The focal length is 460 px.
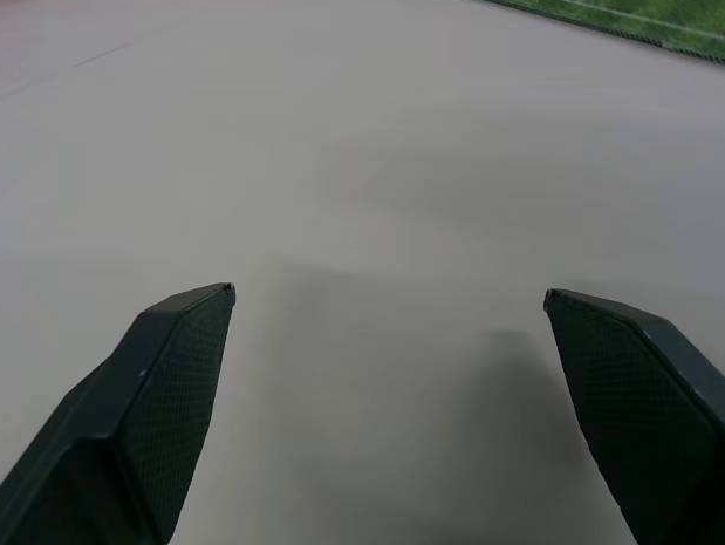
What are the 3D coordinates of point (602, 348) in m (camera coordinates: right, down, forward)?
(0.041, 0.013, 0.079)

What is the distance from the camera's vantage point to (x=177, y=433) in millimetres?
69

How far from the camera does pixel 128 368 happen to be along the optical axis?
62 millimetres

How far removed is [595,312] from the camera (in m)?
0.08

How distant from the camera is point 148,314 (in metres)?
0.07

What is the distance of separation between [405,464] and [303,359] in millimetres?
34

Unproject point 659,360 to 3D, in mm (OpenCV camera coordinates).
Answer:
(43, 13, 66)

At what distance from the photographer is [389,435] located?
9.6cm

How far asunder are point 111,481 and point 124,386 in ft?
0.04

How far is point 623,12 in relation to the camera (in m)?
0.21

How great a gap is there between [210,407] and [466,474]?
0.164 ft

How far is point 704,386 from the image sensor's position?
0.06m

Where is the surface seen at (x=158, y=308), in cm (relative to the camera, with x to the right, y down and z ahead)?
(-3.3, 0.6, 7.4)

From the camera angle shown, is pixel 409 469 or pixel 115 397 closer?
pixel 115 397

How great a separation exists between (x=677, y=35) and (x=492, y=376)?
18.1 centimetres

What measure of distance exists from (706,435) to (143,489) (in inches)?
2.84

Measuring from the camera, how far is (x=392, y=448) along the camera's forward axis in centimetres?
9.4

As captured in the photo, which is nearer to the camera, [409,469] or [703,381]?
[703,381]

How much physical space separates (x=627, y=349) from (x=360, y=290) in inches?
2.63

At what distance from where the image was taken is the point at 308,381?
0.350ft
